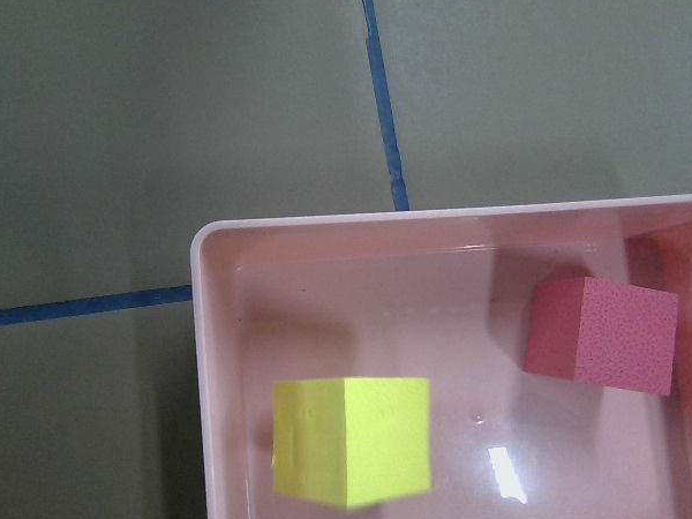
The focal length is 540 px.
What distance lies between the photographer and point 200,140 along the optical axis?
35.8 centimetres

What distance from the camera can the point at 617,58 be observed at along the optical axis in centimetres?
40.3

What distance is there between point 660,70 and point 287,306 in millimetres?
332

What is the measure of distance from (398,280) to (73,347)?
0.210 metres

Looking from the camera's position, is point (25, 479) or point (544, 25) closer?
point (25, 479)

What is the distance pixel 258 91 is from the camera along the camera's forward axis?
14.46 inches

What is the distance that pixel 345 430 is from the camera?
265 mm

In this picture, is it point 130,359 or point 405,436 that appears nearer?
point 405,436

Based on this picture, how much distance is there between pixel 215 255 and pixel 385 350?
13.2 centimetres

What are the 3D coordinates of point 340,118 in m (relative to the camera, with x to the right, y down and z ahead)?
(-0.004, -0.097, 0.372)

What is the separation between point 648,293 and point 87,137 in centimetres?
36.2

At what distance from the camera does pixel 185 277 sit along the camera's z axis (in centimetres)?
34.7

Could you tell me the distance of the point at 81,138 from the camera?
13.75 inches

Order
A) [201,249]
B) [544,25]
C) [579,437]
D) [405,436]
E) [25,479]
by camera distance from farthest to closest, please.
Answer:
[544,25] > [579,437] > [25,479] > [405,436] > [201,249]

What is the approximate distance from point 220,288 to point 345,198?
4.13 inches

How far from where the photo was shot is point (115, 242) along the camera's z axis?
1.129ft

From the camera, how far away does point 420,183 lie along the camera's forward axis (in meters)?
0.373

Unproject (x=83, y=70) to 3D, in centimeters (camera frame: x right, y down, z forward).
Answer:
(-17.2, -12.3, 35.5)

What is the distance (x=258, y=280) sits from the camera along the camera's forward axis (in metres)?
0.349

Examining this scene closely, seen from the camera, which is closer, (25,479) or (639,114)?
(25,479)

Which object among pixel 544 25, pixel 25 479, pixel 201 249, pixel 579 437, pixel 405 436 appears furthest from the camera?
pixel 544 25

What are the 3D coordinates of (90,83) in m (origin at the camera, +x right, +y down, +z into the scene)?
(-0.167, -0.115, 0.354)

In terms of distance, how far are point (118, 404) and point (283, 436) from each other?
11.4cm
